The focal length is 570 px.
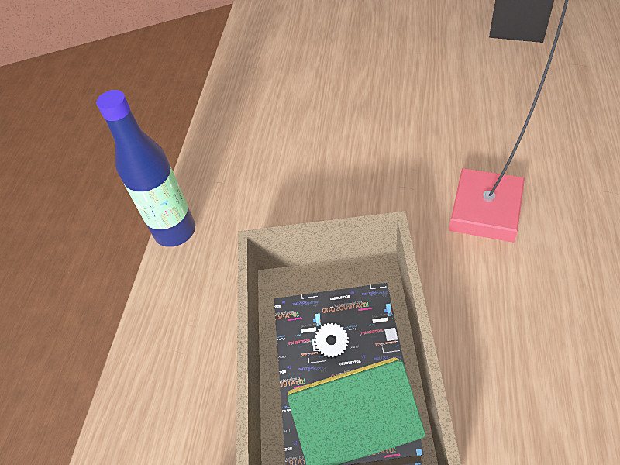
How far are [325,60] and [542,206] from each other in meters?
0.446

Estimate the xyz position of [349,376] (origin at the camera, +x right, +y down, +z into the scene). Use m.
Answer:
(0.037, 0.134, 0.529)

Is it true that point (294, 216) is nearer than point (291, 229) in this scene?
No

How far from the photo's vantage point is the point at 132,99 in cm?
246.0

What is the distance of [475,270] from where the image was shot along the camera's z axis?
0.699 metres

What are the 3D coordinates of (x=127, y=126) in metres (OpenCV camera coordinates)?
(-0.200, -0.116, 0.620)

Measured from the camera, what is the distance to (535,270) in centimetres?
69.0

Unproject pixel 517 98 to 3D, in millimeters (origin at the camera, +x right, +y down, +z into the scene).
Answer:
(319, -207, 874)

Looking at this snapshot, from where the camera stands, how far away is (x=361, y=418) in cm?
52.4

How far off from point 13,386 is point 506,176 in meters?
1.585

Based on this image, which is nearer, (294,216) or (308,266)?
(308,266)

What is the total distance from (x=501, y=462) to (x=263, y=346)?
0.281 m

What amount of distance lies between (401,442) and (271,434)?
0.493 ft

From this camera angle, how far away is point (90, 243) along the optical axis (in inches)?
78.76

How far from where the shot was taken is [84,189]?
2.163m

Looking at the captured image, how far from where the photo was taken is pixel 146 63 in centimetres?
260.8

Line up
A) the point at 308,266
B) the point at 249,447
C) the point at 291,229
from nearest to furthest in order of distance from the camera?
the point at 249,447, the point at 291,229, the point at 308,266

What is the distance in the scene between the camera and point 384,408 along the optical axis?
525 mm

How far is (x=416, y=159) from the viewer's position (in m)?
0.819

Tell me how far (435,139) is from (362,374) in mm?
433

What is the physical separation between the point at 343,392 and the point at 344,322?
0.382 ft

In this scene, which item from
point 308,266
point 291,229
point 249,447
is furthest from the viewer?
point 308,266
